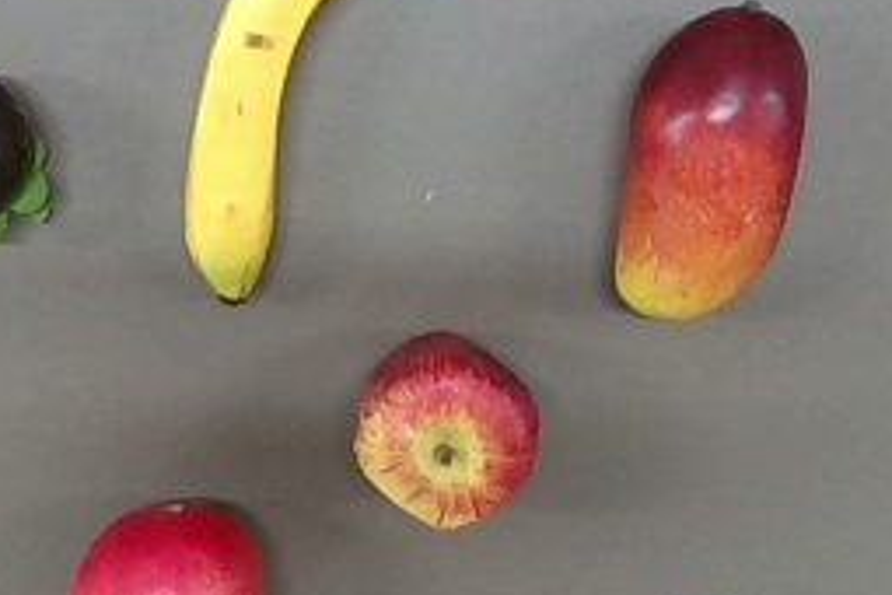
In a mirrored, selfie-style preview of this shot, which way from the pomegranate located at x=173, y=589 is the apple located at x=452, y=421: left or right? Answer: left
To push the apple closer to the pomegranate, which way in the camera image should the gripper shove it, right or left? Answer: left
